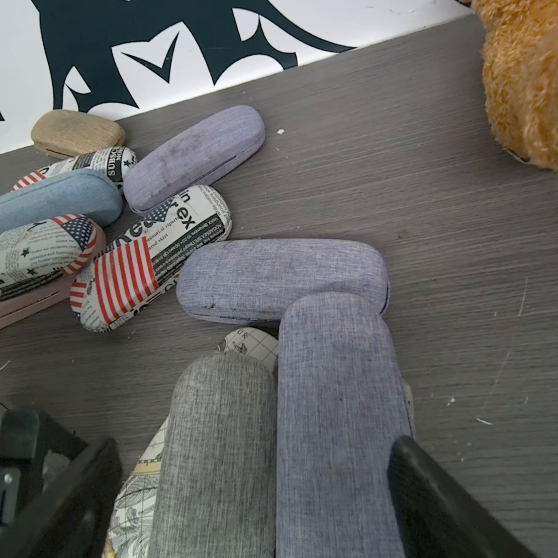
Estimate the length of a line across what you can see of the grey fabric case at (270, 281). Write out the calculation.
Actual span ≈ 15.2 cm
Edges: (178, 283), (388, 279)
Apparent span = √((388 - 178)² + (283 - 279)²) = 210 px
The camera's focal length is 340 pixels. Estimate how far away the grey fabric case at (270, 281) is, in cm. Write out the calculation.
Depth = focal length × actual span / apparent span = 340 × 15.2 / 210 = 24.6 cm
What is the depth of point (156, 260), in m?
0.280
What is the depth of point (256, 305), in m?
0.231
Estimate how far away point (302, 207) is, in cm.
31.0
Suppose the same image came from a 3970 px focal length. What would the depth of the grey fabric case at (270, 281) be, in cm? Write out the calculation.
Depth = focal length × actual span / apparent span = 3970 × 15.2 / 210 = 287.4 cm
